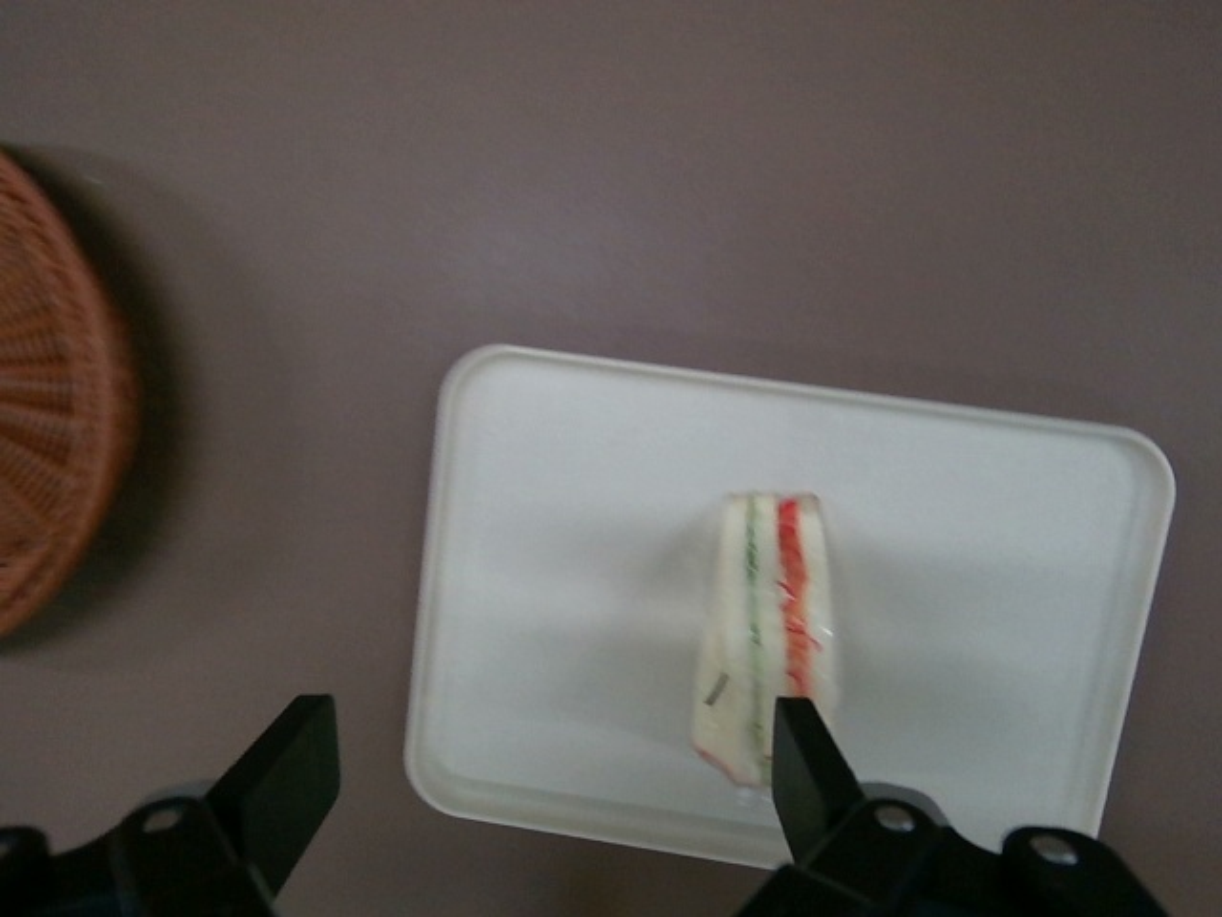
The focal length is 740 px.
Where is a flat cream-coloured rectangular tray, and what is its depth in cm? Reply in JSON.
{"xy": [573, 574], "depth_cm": 40.5}
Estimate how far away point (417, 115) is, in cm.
38.6
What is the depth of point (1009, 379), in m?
0.377
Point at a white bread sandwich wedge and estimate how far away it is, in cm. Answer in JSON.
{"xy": [768, 631], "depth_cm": 36.0}
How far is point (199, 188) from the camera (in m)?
0.398
